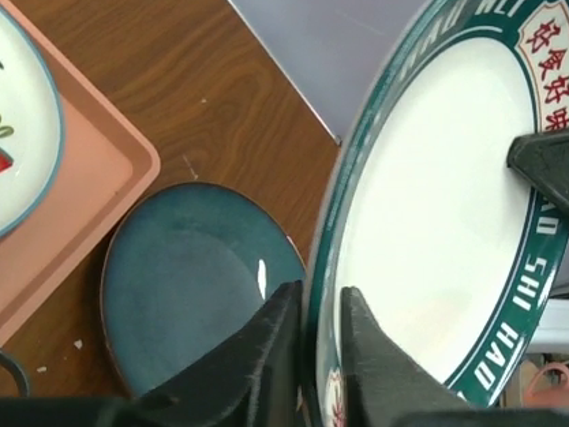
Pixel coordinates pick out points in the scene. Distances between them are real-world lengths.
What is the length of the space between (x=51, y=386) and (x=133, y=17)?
333 millimetres

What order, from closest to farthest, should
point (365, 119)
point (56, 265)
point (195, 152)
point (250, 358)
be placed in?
point (250, 358), point (365, 119), point (56, 265), point (195, 152)

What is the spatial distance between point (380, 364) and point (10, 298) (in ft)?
1.00

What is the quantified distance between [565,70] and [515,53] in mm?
33

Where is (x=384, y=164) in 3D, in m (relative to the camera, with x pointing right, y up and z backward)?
(0.034, 0.017, -0.177)

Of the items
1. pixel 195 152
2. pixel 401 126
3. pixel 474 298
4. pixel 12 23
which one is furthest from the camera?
pixel 195 152

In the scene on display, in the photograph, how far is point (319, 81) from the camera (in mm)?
715

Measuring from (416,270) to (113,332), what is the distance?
23.7cm

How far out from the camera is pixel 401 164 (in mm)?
183

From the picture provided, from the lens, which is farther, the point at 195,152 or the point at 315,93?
the point at 315,93

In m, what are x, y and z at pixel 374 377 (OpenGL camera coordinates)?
(0.014, -0.025, -0.081)

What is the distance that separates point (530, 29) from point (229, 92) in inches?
16.32

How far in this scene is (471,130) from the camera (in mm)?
205

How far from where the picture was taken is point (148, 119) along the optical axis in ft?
1.58

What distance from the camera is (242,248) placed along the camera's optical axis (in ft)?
1.61

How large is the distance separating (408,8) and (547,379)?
546mm

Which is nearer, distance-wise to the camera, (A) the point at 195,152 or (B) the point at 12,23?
(B) the point at 12,23

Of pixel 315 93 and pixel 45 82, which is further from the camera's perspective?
pixel 315 93

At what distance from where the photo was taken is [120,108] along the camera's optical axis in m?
0.46

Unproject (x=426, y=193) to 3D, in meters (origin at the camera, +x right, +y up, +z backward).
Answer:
(0.054, 0.008, -0.197)

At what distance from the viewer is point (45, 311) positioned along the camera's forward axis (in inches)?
14.39

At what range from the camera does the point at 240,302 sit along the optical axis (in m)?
0.48

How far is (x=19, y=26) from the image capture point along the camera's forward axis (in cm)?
37.9
